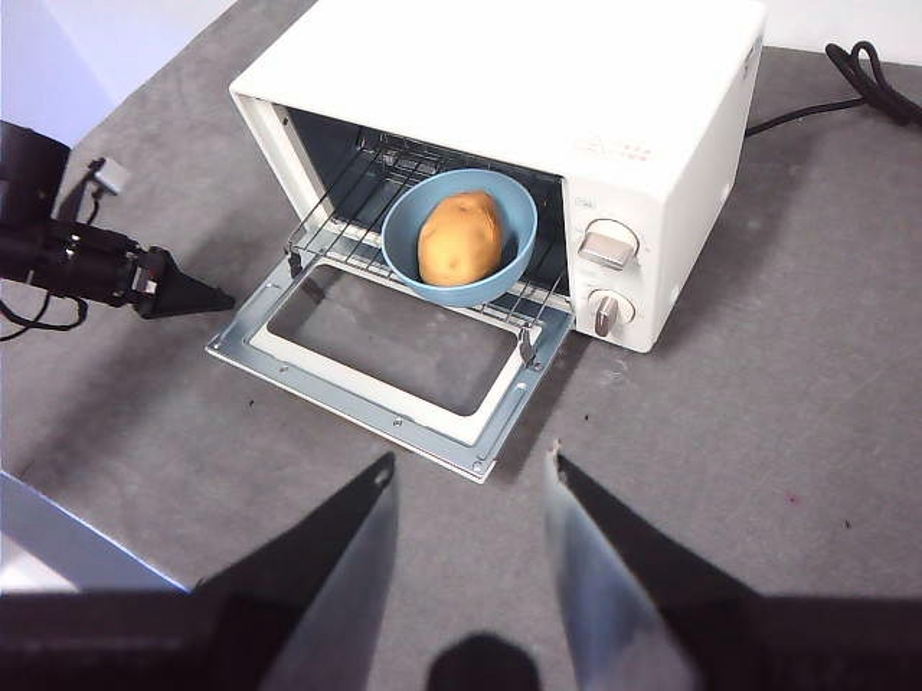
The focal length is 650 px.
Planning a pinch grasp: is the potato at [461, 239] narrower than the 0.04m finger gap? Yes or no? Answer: No
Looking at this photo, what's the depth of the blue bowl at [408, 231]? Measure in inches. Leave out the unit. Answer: 20.2
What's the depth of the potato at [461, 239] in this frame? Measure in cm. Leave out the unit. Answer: 47.3
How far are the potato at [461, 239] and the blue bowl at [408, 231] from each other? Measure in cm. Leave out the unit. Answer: 6.1
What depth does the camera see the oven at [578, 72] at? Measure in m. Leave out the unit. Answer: 0.448
